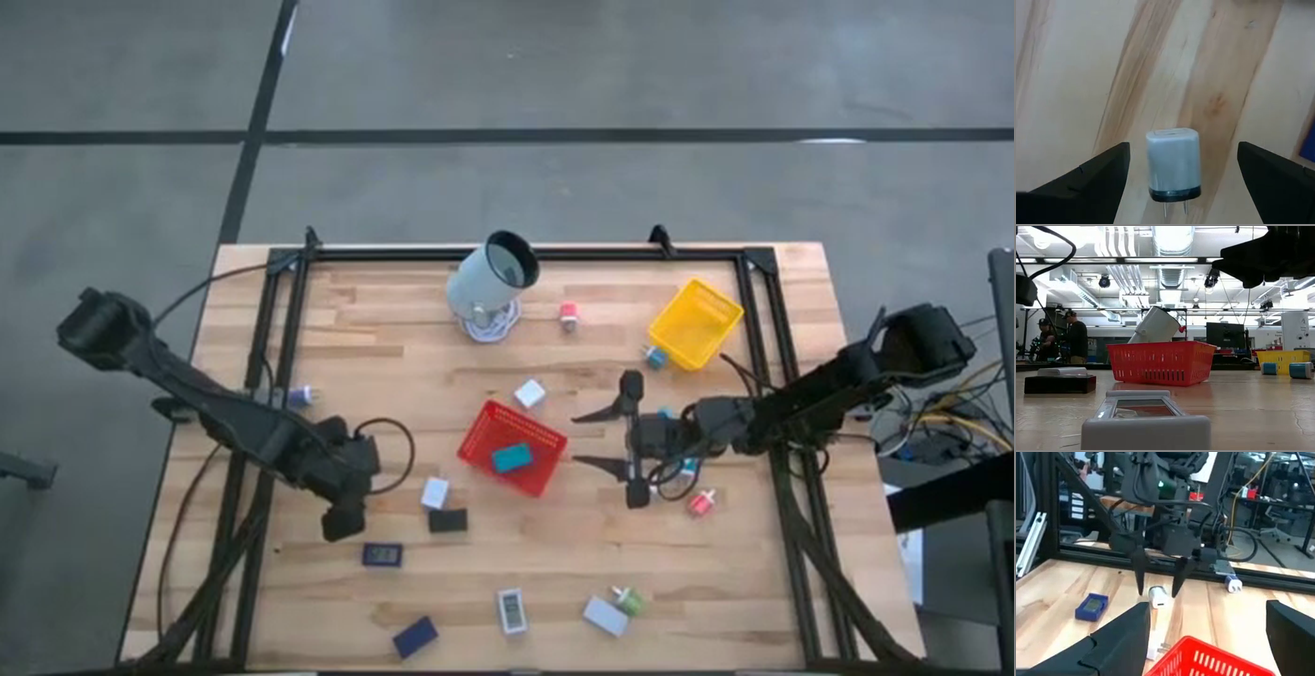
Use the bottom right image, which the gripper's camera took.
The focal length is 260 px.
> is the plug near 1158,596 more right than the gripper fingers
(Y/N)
N
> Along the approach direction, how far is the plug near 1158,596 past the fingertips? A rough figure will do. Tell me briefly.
That'd be 0.34 meters.
